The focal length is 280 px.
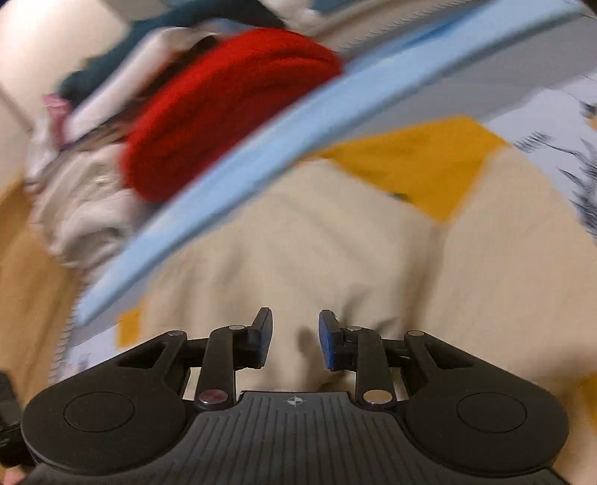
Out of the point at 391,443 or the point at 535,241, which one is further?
the point at 535,241

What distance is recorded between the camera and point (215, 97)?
0.507 meters

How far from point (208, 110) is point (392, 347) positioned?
1.967 ft

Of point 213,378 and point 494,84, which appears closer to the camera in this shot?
point 213,378

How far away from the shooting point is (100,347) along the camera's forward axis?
52.3 centimetres

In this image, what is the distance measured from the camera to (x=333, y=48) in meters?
0.837

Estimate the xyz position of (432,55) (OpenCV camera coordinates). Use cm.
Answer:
(26.3, -37.9, 38.8)

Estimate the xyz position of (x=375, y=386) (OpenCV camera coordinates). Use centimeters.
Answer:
(2.0, 3.3, 6.1)

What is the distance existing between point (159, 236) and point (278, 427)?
0.644 meters

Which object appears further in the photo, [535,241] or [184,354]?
[535,241]

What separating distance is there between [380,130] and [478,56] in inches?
10.79

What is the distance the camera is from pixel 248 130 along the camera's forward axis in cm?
58.6

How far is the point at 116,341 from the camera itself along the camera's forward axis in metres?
0.478

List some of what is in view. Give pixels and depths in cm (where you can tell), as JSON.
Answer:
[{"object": "yellow panel", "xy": [421, 164], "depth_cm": 22.3}, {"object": "deer-print white sheet", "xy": [560, 123]}]

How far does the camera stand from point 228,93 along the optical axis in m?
0.504

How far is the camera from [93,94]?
622 millimetres

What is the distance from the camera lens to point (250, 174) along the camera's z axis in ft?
1.656

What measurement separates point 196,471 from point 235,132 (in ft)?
2.117
